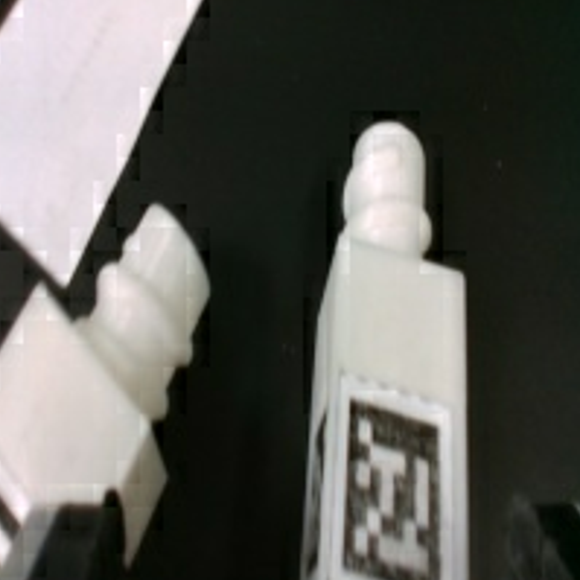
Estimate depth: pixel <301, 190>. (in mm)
Roughly 145 mm from the viewpoint.
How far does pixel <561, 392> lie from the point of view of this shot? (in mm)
Approximately 139 mm.
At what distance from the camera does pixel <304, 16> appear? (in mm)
The depth is 162 mm.
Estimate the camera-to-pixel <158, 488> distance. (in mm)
Approximately 112 mm.
